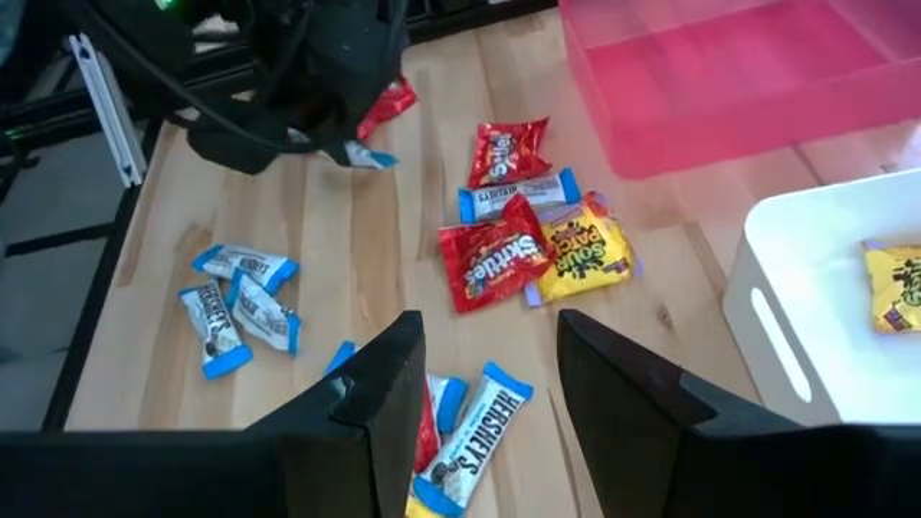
### Which direction, right or left, do you sweep the yellow Sour Patch packet seen at (596, 261) to get it farther from the gripper, as the camera sees it? Return JSON.
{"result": "right"}

### With pixel x increasing to the right, is the image centre's x minus the white bin seen at (792, 249)'s x-coordinate negative or positive? Return JSON.
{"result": "negative"}

